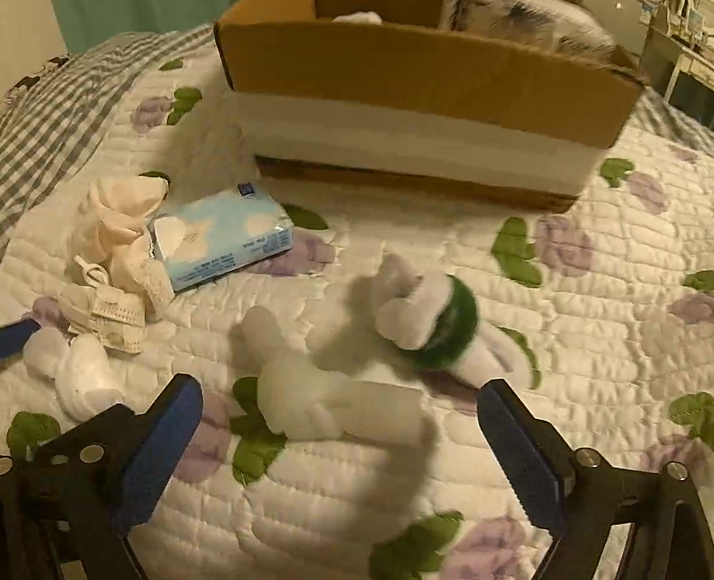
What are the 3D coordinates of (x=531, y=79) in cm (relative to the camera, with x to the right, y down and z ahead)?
(8.0, -9.3, 12.9)

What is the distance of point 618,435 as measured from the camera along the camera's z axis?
136 mm

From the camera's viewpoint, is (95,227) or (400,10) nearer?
(95,227)

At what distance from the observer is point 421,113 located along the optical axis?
15.8 cm

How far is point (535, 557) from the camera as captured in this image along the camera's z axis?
0.375 feet

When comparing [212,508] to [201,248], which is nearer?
[212,508]

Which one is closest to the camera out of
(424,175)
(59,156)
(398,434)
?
(398,434)

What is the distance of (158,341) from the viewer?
16.6 cm

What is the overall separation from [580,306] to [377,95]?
15.8cm

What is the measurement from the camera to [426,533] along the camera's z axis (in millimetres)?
116

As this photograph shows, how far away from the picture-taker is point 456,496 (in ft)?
0.406

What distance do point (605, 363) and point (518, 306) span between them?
0.061 metres

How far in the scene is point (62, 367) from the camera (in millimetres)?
130

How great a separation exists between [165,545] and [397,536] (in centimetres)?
10.1

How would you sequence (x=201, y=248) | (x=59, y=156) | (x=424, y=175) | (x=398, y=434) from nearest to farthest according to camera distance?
(x=398, y=434) < (x=201, y=248) < (x=424, y=175) < (x=59, y=156)

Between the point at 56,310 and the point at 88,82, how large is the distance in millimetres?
292

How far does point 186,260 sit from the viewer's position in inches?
6.65

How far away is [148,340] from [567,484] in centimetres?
18.8

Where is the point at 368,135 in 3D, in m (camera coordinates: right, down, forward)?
(0.006, -0.080, 0.177)

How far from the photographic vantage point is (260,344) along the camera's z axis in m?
0.156

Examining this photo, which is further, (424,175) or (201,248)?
(424,175)

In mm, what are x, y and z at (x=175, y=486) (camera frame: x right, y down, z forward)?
(-78, 87, 127)

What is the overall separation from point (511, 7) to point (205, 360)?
216mm
